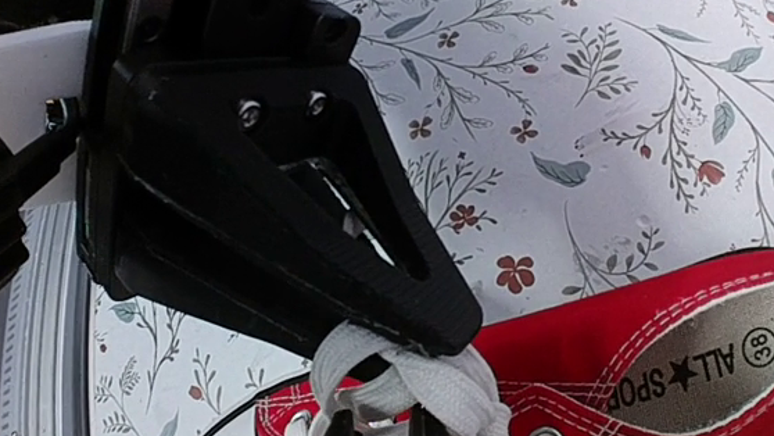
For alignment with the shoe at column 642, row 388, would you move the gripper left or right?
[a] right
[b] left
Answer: a
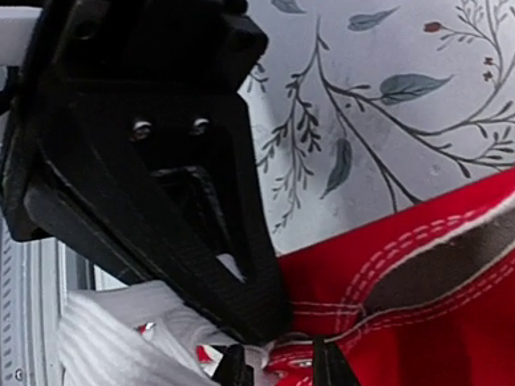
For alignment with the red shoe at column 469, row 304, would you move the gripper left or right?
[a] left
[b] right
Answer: b
